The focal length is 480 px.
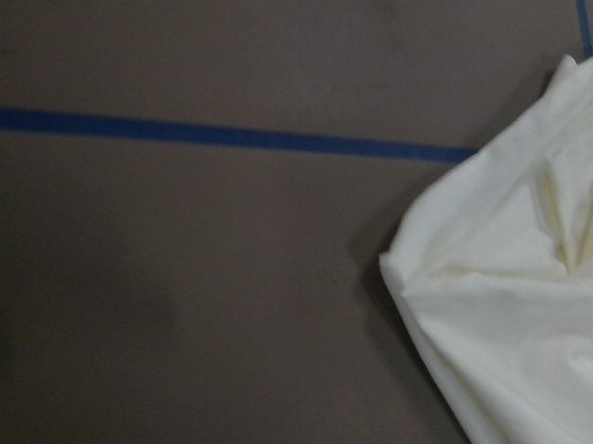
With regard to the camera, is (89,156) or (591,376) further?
(591,376)

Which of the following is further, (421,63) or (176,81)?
(421,63)

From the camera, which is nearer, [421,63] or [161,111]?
[161,111]

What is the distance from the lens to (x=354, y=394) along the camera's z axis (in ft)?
0.862

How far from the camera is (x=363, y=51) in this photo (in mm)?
297

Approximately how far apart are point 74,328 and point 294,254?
11.4 centimetres

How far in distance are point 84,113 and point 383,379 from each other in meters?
0.210

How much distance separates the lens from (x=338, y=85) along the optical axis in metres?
0.287

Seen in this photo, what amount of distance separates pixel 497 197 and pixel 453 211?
0.034m

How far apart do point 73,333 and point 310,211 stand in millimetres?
134

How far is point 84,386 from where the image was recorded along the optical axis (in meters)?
0.217

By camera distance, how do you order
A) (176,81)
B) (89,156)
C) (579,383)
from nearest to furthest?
(89,156)
(176,81)
(579,383)

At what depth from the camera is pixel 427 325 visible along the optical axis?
0.273 meters

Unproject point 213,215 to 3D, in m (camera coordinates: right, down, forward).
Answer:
(-0.043, -0.003, 0.249)

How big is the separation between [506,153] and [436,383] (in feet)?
0.484

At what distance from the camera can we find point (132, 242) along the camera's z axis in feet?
0.766

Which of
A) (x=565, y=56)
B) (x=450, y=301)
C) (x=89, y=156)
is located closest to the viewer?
(x=89, y=156)

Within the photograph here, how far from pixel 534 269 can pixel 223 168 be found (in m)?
0.199

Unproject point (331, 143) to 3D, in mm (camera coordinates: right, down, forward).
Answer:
(20, -45, 280)

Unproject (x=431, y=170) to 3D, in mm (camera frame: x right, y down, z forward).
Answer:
(83, -32, 301)

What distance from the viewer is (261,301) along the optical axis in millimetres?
253

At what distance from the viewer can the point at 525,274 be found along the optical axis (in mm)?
298

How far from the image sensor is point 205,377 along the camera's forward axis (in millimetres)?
237
